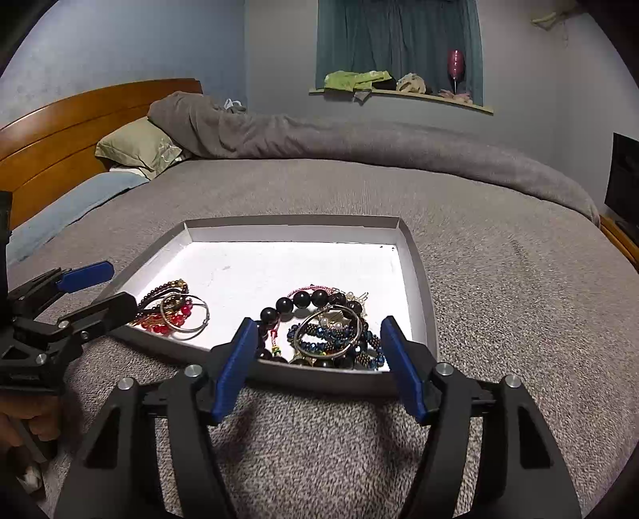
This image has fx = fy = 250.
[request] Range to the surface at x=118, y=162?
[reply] 0.794 meters
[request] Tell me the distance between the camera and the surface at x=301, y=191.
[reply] 0.492 meters
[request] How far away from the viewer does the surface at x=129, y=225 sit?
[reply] 0.408 meters
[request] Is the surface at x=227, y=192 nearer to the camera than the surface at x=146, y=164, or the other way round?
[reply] The surface at x=227, y=192
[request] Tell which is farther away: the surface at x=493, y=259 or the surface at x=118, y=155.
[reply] The surface at x=118, y=155
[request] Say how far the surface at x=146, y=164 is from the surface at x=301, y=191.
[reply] 0.772 meters
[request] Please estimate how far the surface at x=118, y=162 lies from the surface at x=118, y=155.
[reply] 0.038 meters
